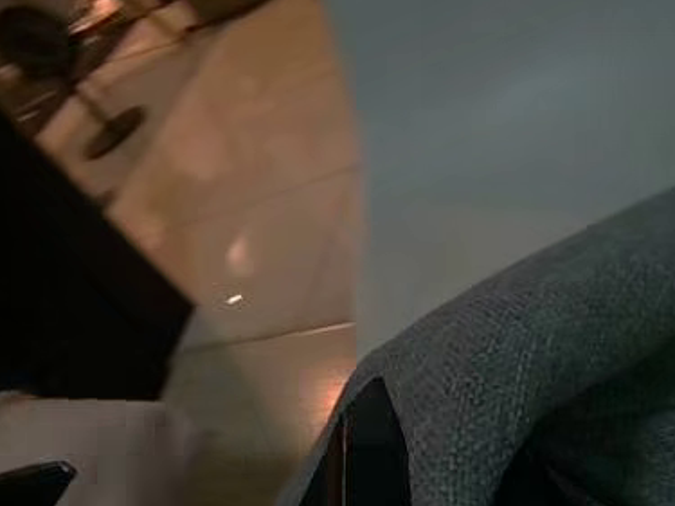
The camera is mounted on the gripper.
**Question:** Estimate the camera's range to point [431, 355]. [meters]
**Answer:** 0.093 m

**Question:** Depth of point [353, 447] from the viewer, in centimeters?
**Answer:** 8.4 cm

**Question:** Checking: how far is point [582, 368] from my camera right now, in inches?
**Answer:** 3.6 in

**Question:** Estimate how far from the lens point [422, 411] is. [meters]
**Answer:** 0.085 m

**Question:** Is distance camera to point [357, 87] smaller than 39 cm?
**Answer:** no

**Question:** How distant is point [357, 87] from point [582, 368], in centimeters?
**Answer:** 73.2 cm

